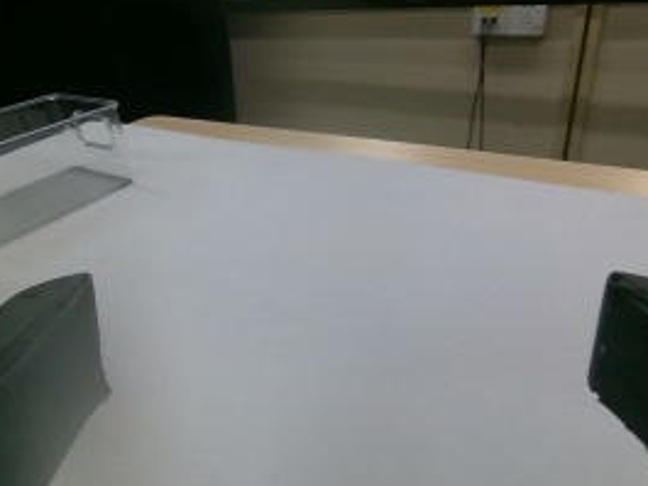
which of the spot at pixel (512,130) and the spot at pixel (165,360) does the camera see from farther away
A: the spot at pixel (165,360)
B: the spot at pixel (512,130)
Answer: B
which of the spot at pixel (62,472) and the spot at pixel (169,389) does the camera see from farther away
A: the spot at pixel (62,472)
B: the spot at pixel (169,389)
Answer: B
which of the spot at pixel (495,409) and the spot at pixel (385,213) does the camera see from farther away
A: the spot at pixel (495,409)
B: the spot at pixel (385,213)
Answer: B
